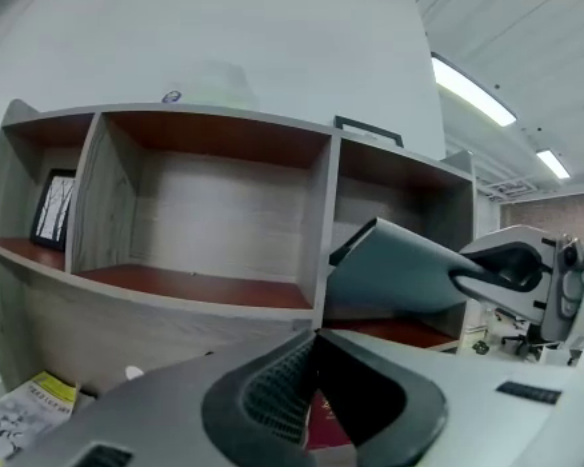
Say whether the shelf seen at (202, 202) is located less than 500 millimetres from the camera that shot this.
yes

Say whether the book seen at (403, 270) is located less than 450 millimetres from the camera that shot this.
yes

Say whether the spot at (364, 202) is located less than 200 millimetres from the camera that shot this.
no

